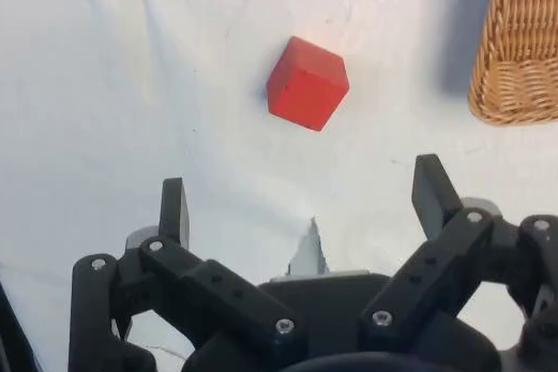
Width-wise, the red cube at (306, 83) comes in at 2.7 inches.
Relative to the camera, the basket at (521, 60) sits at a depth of 21.9 inches.
